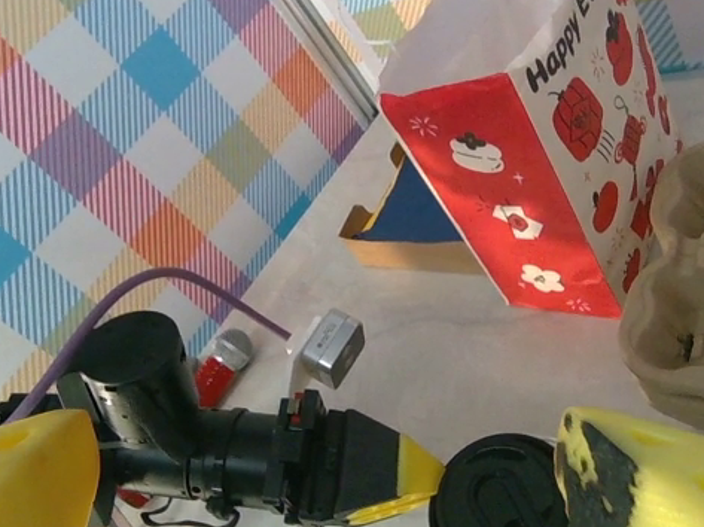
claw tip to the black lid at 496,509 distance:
0.268 metres.
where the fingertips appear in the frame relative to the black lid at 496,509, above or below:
Above.
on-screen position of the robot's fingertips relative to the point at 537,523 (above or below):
Above.
